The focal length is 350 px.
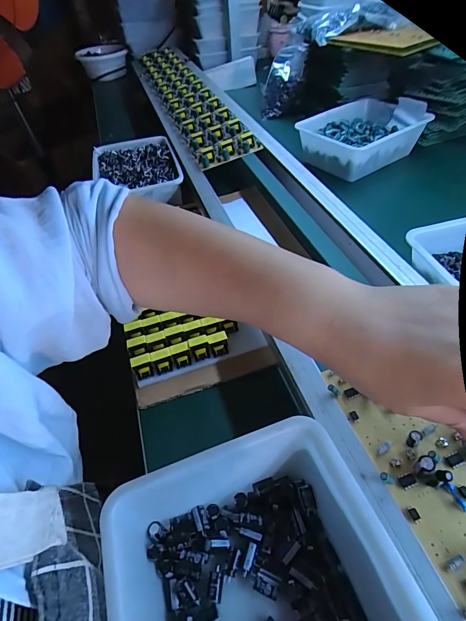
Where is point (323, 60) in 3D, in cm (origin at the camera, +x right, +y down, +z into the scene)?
(18.0, -49.5, 68.4)

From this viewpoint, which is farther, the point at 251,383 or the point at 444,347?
the point at 251,383

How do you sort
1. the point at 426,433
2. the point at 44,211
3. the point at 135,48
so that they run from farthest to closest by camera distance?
the point at 135,48
the point at 426,433
the point at 44,211

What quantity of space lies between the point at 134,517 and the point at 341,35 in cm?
83.1

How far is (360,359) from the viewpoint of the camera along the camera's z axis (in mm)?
182

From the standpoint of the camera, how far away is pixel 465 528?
0.672 ft

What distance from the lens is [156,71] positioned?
92.2cm

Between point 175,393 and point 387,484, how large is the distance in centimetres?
19.9

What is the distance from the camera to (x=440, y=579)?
0.192 m

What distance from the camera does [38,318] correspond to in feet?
0.640

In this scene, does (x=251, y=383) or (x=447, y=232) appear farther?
(x=447, y=232)

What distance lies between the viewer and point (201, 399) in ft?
1.134

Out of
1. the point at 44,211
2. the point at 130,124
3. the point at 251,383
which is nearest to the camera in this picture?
the point at 44,211

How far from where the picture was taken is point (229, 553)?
9.64 inches

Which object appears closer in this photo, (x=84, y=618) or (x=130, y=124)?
(x=84, y=618)

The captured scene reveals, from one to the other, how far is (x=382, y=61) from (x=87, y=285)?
0.743 meters

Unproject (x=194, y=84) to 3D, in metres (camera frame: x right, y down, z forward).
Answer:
(-0.086, -0.509, 0.777)

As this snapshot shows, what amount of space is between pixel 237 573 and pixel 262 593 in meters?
0.020

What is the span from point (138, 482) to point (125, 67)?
1.298m

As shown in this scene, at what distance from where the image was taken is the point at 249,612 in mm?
229

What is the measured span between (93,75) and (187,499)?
1.394 m

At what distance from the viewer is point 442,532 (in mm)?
206

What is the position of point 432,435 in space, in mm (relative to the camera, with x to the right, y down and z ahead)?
(138, 86, 239)
